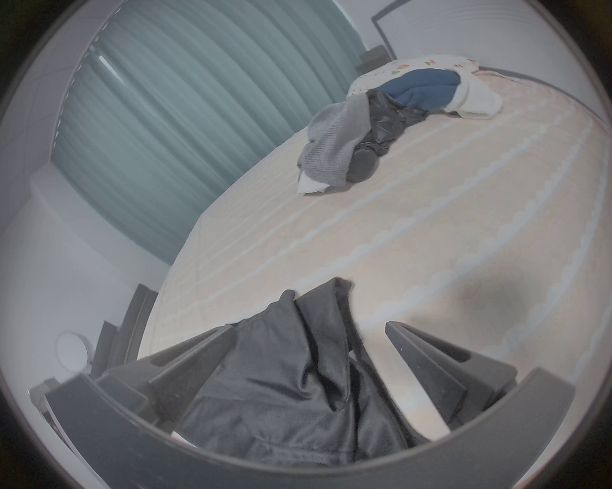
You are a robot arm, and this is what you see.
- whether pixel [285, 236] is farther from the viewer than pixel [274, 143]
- no
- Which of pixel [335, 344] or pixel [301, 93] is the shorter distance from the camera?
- pixel [335, 344]
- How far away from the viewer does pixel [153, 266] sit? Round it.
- 177 cm
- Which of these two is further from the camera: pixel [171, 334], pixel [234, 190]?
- pixel [234, 190]
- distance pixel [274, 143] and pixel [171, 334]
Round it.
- 144 cm
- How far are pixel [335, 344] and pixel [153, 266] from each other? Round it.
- 270 cm
